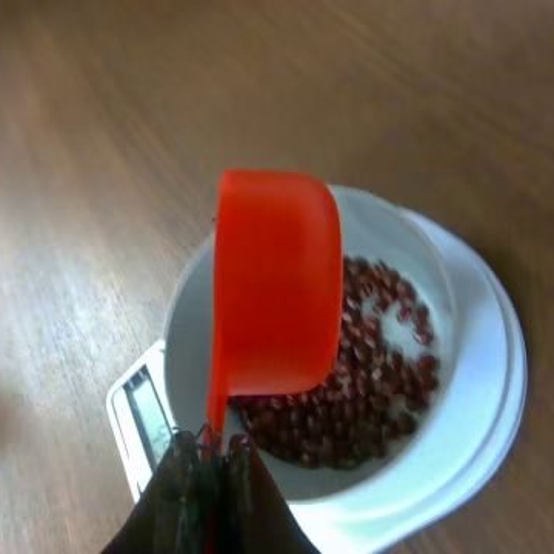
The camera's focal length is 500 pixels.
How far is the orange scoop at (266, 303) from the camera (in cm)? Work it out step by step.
Real span ≈ 2.6 cm
Edge pixels: (214, 301), (340, 306)
Apparent span = sqrt((340 - 214)^2 + (306 - 301)^2) = 126 px
Distance = focal length * real span / apparent span = 500 * 2.6 / 126 = 10.3 cm
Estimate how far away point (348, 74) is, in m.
0.326
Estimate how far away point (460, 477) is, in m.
0.188
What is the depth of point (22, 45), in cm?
63.9
